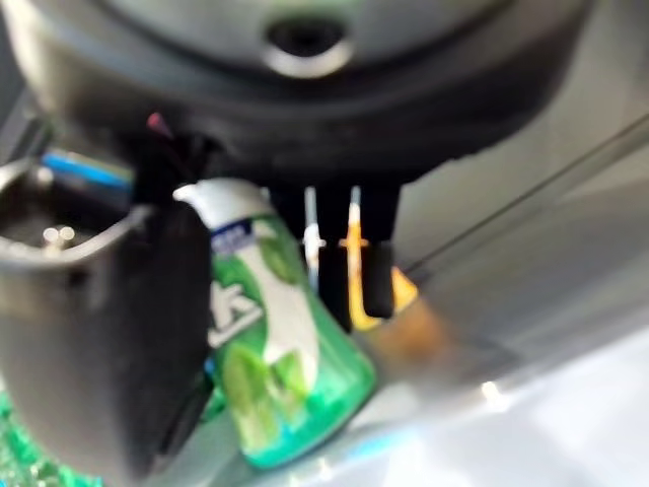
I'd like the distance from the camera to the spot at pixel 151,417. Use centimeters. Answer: 6.3 centimeters.
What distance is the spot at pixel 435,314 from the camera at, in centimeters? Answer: 12.9 centimeters.
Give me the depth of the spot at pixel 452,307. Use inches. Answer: 4.8 inches.
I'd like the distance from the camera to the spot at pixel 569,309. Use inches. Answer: 2.3 inches.
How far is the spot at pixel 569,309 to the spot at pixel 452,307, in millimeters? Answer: 64 millimeters.
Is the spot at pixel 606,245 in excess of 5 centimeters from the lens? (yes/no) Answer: Yes.
